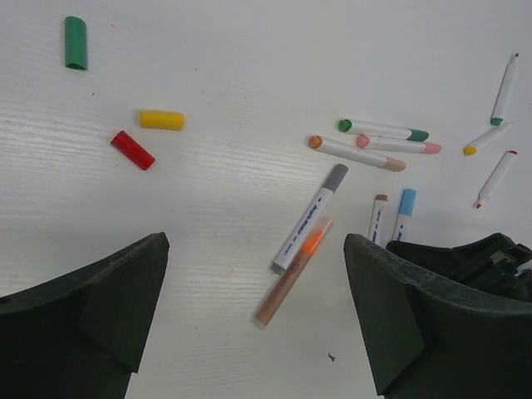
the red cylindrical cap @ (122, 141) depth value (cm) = 22.4
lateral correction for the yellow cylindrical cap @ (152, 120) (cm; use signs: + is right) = -7.7
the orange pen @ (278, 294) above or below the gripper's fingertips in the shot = below
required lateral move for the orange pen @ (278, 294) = right
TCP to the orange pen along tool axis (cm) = 3.9
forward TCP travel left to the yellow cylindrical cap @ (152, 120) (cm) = 11.2
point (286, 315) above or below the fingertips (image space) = below
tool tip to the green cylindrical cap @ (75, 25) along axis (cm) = 13.9
